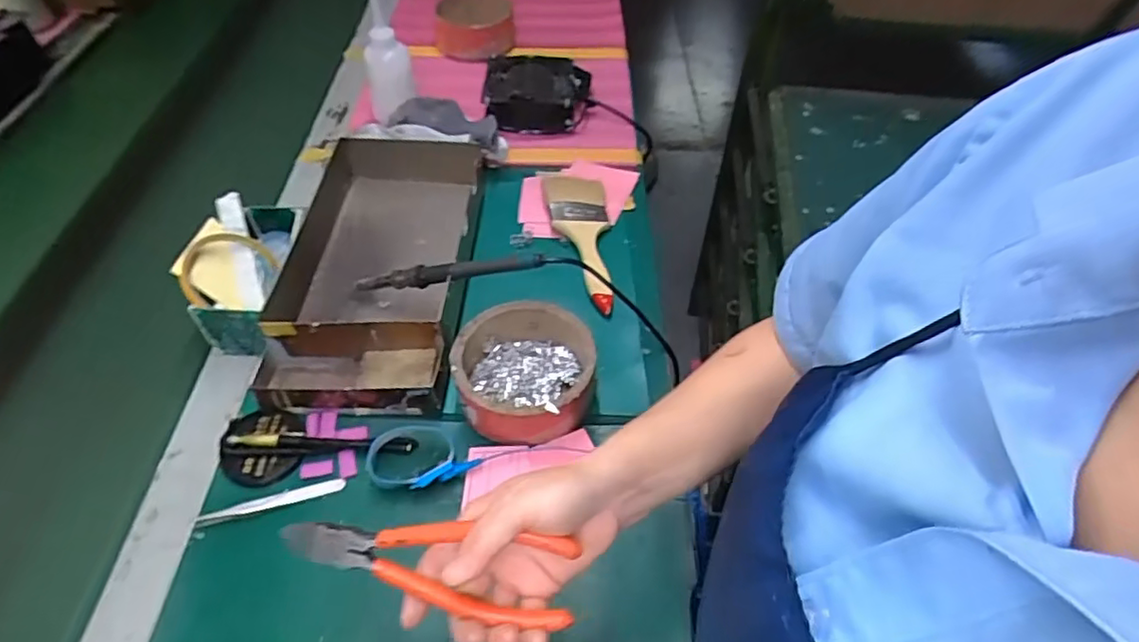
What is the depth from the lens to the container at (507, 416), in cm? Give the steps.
Opposite edges: (450, 371), (595, 371)
Actual span parallel to the image plane ≈ 13.0 cm
Span in pixels = 595 − 450 = 145 px
Focal length ≈ 630 px
Distance = focal length × actual span ÷ span in pixels = 630 × 13.0 ÷ 145 = 56.5 cm
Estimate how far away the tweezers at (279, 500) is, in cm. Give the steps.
Opposite edges: (195, 522), (346, 483)
Actual span parallel to the image plane ≈ 12.6 cm
Span in pixels = √((346 − 195)² + (522 − 483)²) = 156 px
Distance = focal length × actual span ÷ span in pixels = 630 × 12.6 ÷ 156 = 50.9 cm
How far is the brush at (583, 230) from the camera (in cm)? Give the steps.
Opposite edges: (581, 177), (602, 315)
Actual span parallel to the image plane ≈ 15.4 cm
Span in pixels = √((602 − 581)² + (315 − 177)²) = 140 px
Distance = focal length × actual span ÷ span in pixels = 630 × 15.4 ÷ 140 = 69.3 cm
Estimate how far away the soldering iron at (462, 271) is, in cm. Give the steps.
Opposite edges: (356, 282), (544, 265)
Actual span parallel to the image plane ≈ 17.7 cm
Span in pixels = √((544 − 356)² + (282 − 265)²) = 189 px
Distance = focal length × actual span ÷ span in pixels = 630 × 17.7 ÷ 189 = 59.0 cm
